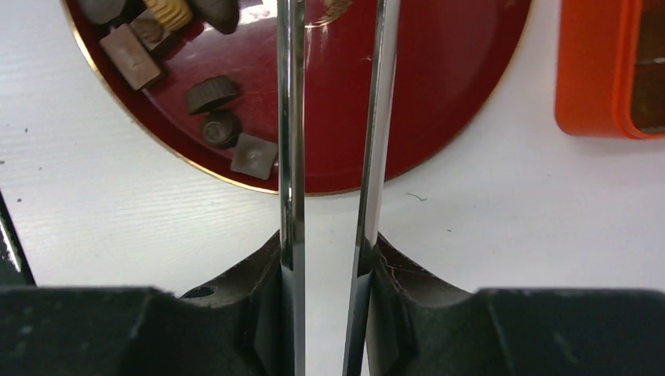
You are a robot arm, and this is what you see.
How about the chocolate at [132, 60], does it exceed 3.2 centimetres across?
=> No
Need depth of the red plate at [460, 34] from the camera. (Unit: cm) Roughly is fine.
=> 24 centimetres
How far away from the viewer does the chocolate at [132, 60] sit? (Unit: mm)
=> 218 millimetres
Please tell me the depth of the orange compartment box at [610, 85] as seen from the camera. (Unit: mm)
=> 213 millimetres
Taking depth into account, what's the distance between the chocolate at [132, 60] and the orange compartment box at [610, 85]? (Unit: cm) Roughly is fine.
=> 31 centimetres
